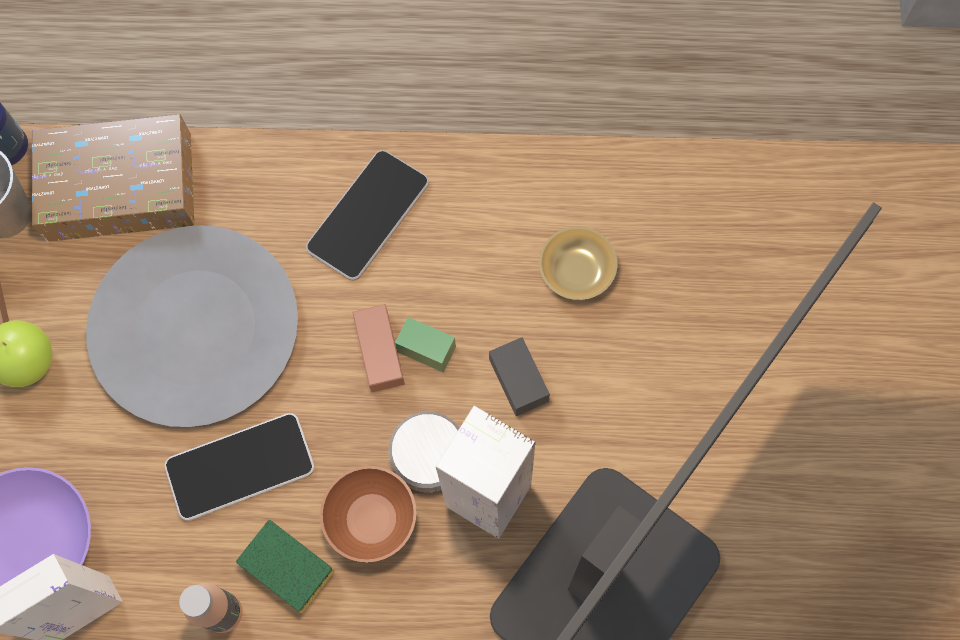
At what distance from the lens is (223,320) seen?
144.5 centimetres

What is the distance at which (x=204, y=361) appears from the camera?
1430 mm

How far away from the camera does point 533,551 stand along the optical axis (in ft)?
4.429

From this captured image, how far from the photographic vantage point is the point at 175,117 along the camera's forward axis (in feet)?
4.837

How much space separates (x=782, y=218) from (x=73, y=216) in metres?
0.824

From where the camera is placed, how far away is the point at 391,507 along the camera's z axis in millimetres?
1373

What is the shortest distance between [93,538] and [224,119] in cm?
126.3

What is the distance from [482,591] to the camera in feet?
4.419

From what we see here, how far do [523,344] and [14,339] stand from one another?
0.560 m

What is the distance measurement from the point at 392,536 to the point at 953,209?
0.756 metres

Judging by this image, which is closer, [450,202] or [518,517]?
[518,517]

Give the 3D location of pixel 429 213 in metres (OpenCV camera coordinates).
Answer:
(-0.060, -0.126, 1.486)

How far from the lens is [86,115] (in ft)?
8.110

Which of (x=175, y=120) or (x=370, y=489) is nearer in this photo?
(x=370, y=489)

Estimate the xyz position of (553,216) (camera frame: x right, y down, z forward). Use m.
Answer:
(0.087, -0.122, 1.482)

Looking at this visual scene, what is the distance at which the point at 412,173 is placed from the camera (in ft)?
4.901
